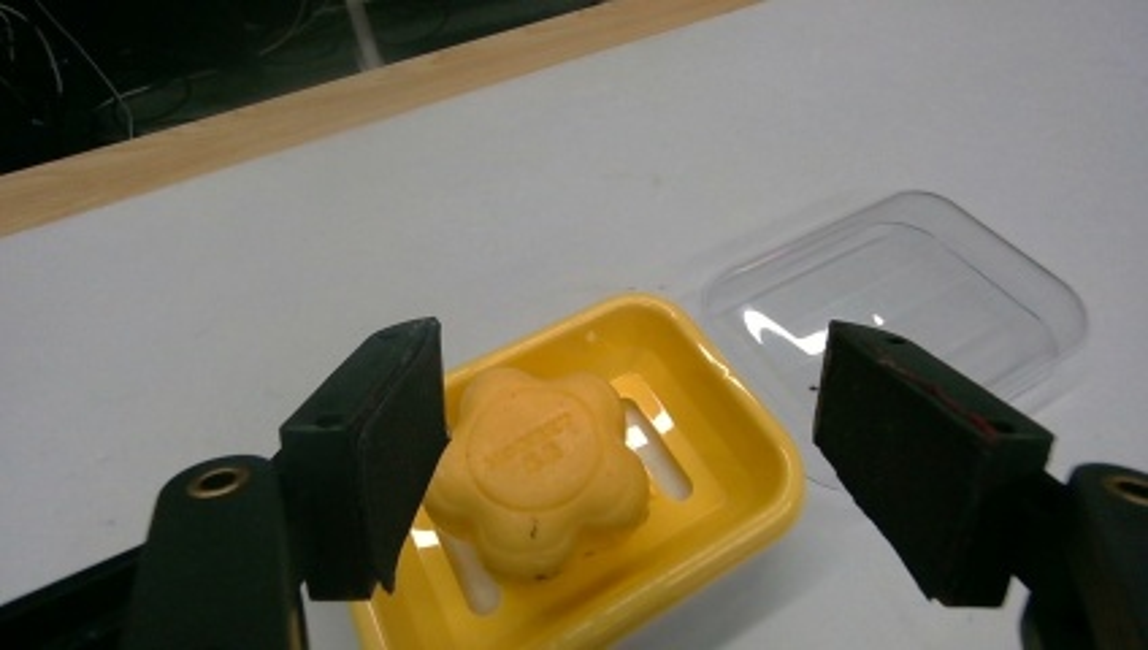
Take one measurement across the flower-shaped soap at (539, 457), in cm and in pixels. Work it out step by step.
Physical size ~ 5.3 cm
Opposite edges: (531, 578), (545, 384)
Size in the image = sqrt((545 - 531)**2 + (578 - 384)**2) = 195 px
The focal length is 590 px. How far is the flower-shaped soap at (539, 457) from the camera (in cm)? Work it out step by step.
Depth = focal length * physical size / size in the image = 590 * 5.3 / 195 = 16.0 cm
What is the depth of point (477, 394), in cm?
17.6
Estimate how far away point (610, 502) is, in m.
0.157
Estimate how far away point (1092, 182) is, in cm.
28.9
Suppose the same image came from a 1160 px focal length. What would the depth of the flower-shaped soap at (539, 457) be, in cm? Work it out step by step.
Depth = focal length * physical size / size in the image = 1160 * 5.3 / 195 = 31.5 cm
